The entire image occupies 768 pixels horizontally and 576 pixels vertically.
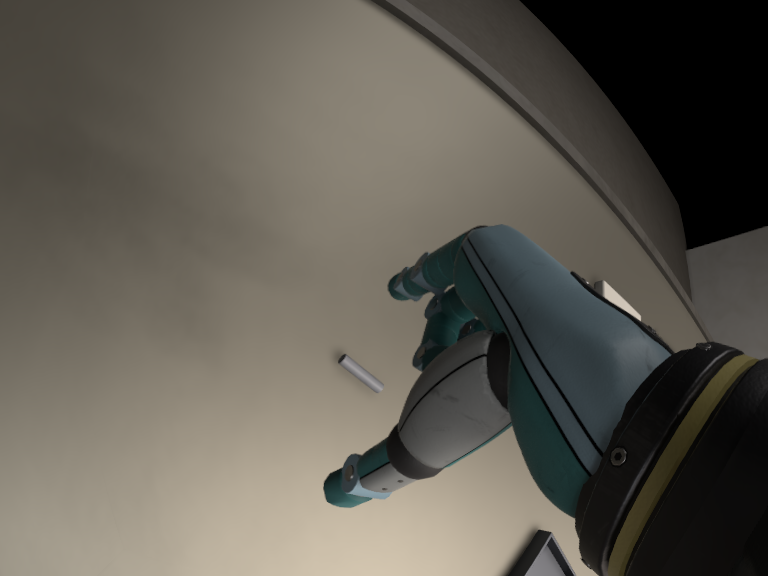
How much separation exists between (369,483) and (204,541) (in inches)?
7.52

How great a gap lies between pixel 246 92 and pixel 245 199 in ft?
0.372

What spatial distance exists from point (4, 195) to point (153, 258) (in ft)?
0.457

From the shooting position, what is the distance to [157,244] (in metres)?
0.249

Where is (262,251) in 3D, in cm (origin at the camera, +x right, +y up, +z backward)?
(-9.7, 2.9, -29.6)

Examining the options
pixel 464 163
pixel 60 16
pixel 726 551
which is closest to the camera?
pixel 726 551

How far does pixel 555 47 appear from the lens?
10.457ft

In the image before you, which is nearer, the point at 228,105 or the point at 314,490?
the point at 314,490

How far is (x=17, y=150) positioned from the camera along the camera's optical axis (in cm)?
18.9

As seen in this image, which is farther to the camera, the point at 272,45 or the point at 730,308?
the point at 730,308

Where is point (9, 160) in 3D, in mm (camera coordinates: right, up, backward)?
(-288, 98, -184)

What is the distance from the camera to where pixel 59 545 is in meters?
0.156

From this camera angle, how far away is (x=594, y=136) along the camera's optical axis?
3023 millimetres

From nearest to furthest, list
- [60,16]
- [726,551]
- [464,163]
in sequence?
[726,551]
[60,16]
[464,163]

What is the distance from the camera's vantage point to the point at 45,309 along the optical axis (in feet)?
0.632

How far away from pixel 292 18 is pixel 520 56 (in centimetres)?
291.4

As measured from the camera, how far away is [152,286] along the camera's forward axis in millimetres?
242

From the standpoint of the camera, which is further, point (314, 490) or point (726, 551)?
point (314, 490)

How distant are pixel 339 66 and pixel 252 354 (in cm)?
32.3

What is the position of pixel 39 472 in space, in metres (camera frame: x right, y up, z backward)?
(-0.232, -0.124, -0.164)

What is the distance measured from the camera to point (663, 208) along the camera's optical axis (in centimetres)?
412.9

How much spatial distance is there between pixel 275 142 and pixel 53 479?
327mm

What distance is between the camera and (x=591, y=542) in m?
0.055
